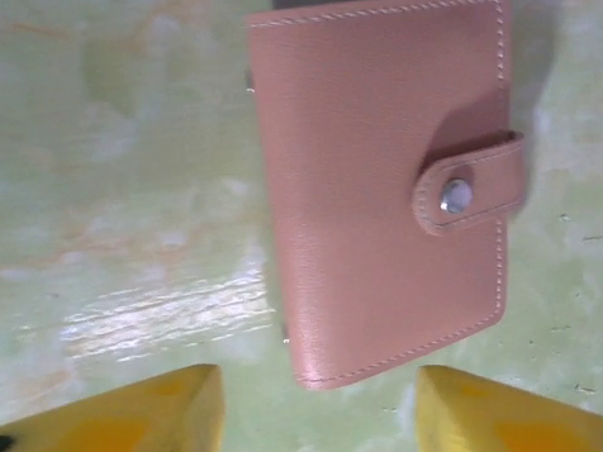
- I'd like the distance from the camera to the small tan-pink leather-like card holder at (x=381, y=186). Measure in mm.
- It's 131 mm away.
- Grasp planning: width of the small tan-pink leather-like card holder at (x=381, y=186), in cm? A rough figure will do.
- Something like 7 cm.
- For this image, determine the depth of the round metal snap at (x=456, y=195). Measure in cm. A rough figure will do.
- 13 cm from the camera.
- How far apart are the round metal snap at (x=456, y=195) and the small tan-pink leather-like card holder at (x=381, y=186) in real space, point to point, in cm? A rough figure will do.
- Straight line: 2 cm.
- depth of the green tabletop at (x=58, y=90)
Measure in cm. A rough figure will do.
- I'd estimate 12 cm.
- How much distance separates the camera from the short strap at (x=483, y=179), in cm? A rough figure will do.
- The camera is 14 cm from the short strap at (x=483, y=179).
